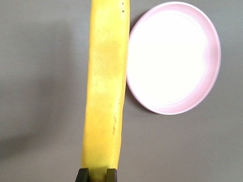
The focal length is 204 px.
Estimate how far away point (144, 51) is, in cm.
35.5
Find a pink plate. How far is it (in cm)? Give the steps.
Location: (175, 58)
Opposite edges: (170, 114), (178, 2)
Size in the image = √((178 − 170)² + (114 − 2)²) = 112 px
Real size ≈ 19.6 cm
Depth = focal length × real size / size in the image = 204 × 19.6 / 112 = 35.7 cm
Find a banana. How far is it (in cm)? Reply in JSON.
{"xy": [105, 89], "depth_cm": 14.1}
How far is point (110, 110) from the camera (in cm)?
14.2
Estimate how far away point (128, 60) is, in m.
0.345
